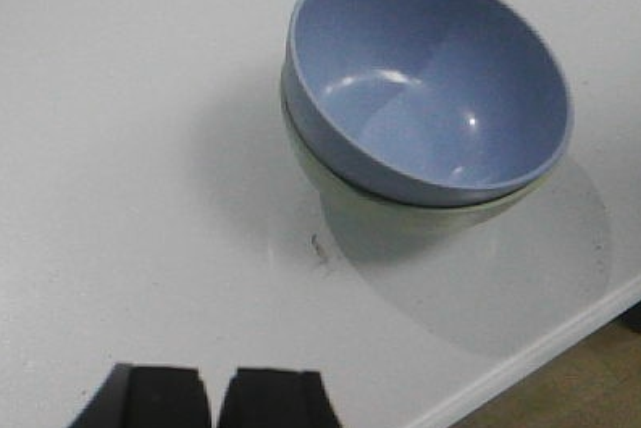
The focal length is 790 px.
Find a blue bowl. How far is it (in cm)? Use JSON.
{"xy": [422, 89], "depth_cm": 41.1}
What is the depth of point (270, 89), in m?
0.44
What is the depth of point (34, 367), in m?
0.36
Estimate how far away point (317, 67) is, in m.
0.39
